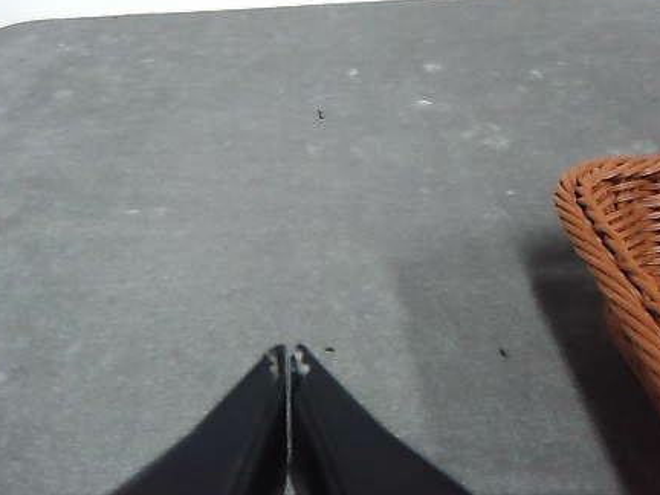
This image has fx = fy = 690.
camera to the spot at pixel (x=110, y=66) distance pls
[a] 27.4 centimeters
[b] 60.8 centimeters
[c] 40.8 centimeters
b
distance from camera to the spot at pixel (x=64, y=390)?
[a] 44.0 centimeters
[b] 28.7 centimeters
b
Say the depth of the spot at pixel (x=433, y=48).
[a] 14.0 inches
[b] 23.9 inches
b
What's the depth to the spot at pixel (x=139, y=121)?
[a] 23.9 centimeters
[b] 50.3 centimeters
b
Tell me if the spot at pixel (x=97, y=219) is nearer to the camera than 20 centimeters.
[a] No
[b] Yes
a
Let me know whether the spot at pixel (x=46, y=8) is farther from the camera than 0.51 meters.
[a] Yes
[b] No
a
